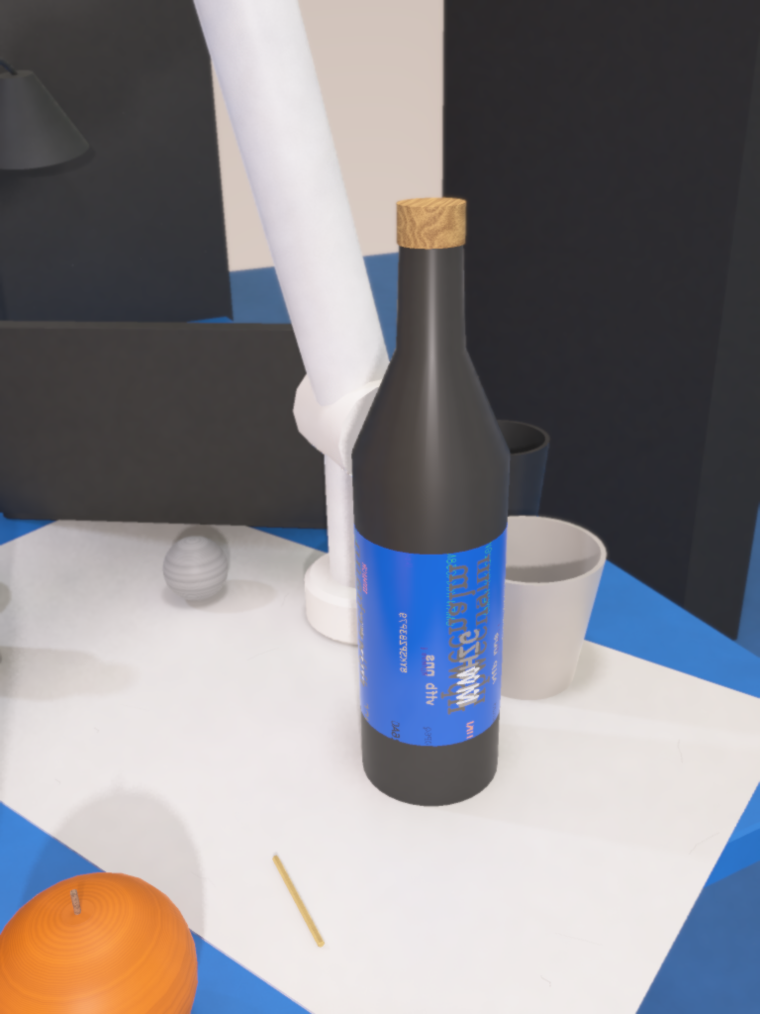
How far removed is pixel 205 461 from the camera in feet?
2.50

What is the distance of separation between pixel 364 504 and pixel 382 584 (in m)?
0.04

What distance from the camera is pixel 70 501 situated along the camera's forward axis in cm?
81.3

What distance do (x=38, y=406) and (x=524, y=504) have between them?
14.86 inches

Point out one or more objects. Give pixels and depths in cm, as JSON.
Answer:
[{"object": "cup", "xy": [546, 607], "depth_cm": 54.4}, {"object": "bottle", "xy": [430, 536], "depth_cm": 43.6}]

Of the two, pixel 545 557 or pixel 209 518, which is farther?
pixel 209 518

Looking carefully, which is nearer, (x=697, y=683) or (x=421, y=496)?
(x=421, y=496)

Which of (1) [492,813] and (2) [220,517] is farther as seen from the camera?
(2) [220,517]

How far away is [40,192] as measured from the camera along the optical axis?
4.290 ft

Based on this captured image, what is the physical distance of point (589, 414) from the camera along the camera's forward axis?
1.84 meters

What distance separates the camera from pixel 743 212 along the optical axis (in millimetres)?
1435

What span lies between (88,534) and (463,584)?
456mm

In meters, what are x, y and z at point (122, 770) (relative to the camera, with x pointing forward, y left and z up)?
(0.534, 0.144, -0.147)

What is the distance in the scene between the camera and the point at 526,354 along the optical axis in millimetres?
1989

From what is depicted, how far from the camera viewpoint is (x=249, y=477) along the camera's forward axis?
0.77m

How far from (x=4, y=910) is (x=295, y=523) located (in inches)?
16.21

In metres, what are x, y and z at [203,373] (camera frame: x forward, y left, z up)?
(0.693, 0.128, 0.097)

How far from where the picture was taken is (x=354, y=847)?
478mm
